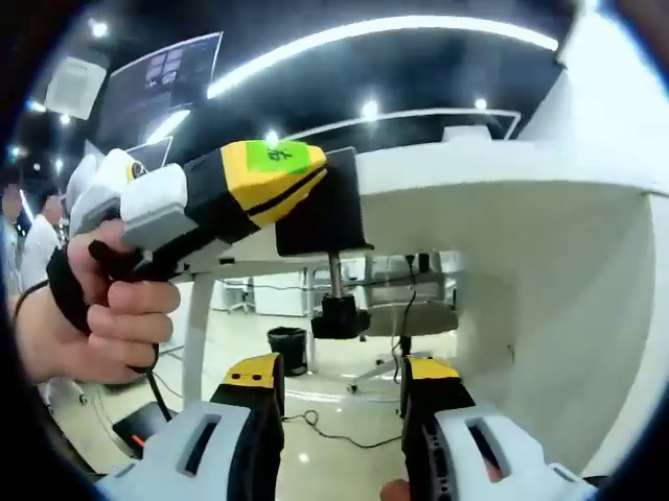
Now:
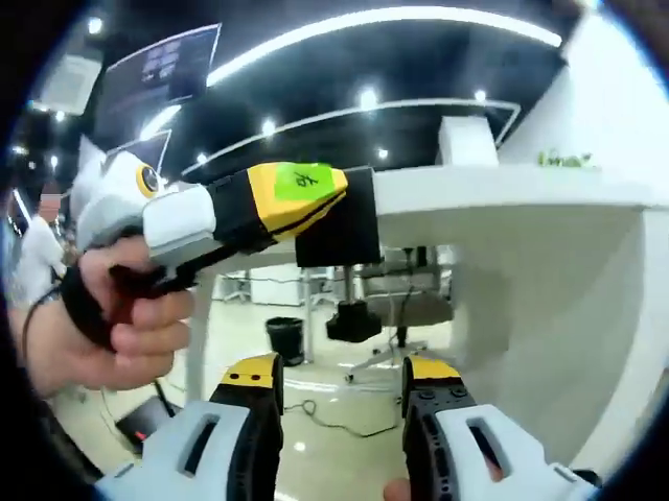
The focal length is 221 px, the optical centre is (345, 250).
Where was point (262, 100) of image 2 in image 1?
[265, 110]
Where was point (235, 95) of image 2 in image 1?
[237, 104]
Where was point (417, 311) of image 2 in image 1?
[420, 319]
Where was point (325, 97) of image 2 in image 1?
[328, 108]
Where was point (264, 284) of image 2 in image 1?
[265, 292]
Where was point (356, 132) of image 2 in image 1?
[360, 144]
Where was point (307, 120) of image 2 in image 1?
[311, 131]
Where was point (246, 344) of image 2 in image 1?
[248, 355]
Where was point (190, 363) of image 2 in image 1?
[189, 369]
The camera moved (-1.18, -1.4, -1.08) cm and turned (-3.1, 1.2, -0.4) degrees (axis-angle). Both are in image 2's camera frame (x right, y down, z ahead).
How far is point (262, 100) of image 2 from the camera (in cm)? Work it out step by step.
In image 1: (265, 110)
Lens distortion: too large to triangulate
Depth by eye ≈ 240.2 cm
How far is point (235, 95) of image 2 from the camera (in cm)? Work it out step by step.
In image 1: (237, 104)
Lens distortion: too large to triangulate
Depth by eye ≈ 214.9 cm
